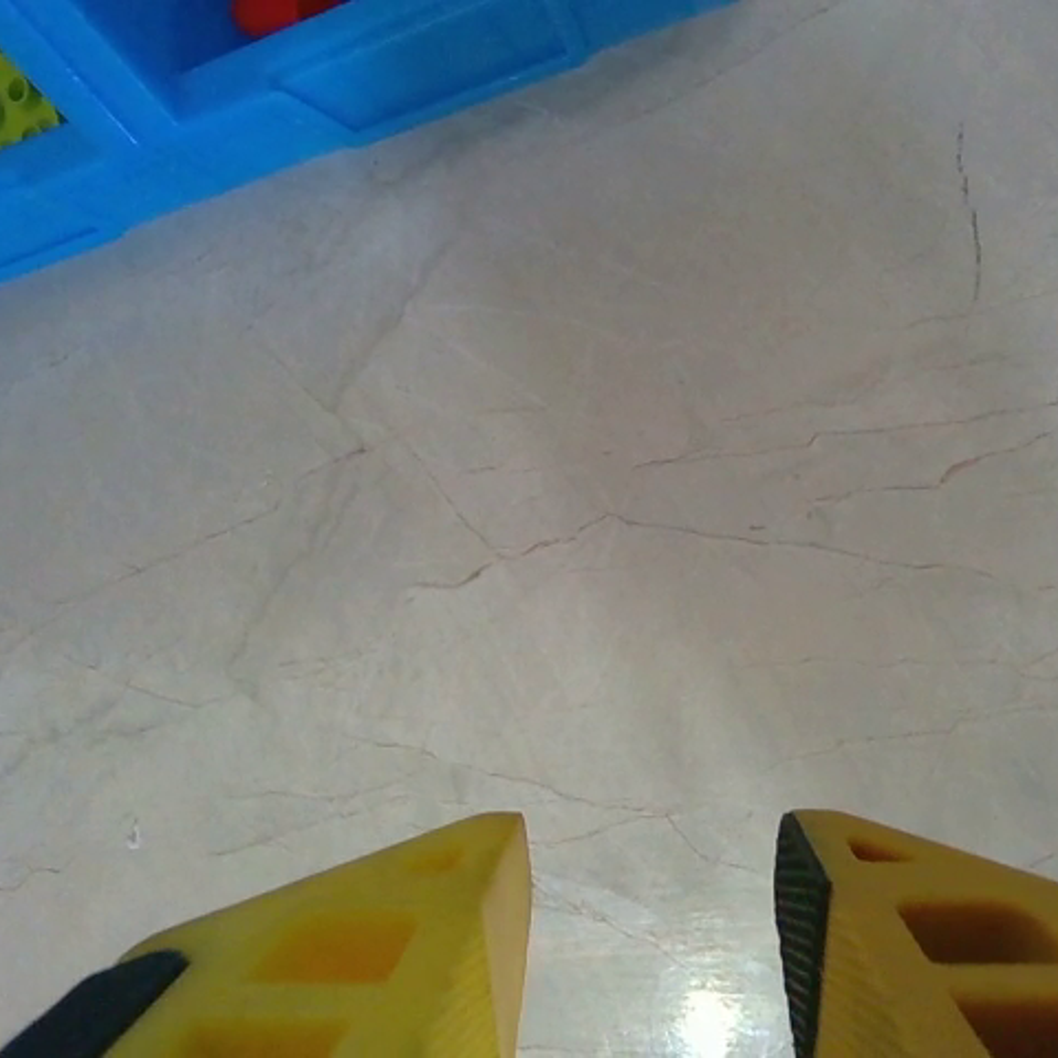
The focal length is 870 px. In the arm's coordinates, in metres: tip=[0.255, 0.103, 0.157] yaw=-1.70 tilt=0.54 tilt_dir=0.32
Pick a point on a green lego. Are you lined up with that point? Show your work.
Green lego: at (12, 111)
Going straight down, the gripper lands at: (789, 672)
Gap right in the picture ≈ -0.241 m
Gap up in the picture ≈ 0.176 m
Picture right, in the arm's axes = (cos(yaw), sin(yaw)) = (cos(-1.70), sin(-1.70)) = (-0.129, -0.992)
Picture up, in the arm's axes = (-sin(yaw), cos(yaw)) = (0.992, -0.129)
Move = gap right × picture right + gap up × picture up = -0.241 × (-0.129, -0.992) + 0.176 × (0.992, -0.129) = (0.206, 0.216) m
Target = tip + move = (0.255, 0.103) + (0.206, 0.216) = (0.461, 0.319) m
Distance to move = √(0.206² + 0.216²) = 0.298 m
Lined up (within 0.02 m)? 0.298 ≥ 0.02, so no
